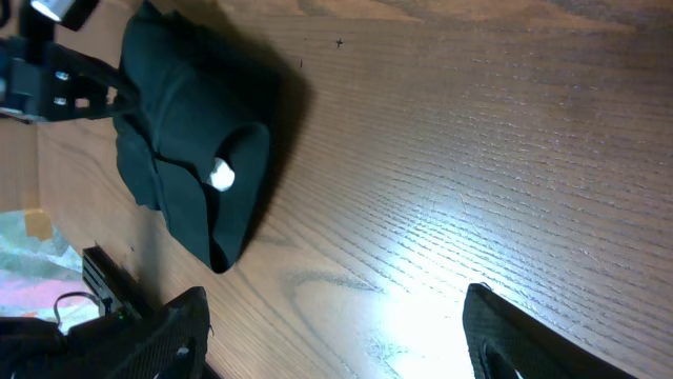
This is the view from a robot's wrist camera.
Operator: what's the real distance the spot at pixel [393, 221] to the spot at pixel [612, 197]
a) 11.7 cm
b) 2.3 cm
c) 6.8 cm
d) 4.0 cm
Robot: a)
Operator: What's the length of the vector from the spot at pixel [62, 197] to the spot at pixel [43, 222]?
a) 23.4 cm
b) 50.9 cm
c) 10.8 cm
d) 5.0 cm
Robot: a)
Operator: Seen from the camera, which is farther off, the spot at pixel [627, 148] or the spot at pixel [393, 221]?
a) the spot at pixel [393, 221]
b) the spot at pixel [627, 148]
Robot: a)
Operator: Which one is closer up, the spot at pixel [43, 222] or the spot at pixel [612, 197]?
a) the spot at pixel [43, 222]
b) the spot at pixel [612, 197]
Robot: b)
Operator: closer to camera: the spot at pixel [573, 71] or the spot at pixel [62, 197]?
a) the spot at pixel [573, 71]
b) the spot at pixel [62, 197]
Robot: a)
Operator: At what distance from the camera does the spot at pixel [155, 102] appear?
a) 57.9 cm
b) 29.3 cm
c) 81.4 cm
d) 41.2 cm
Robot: b)
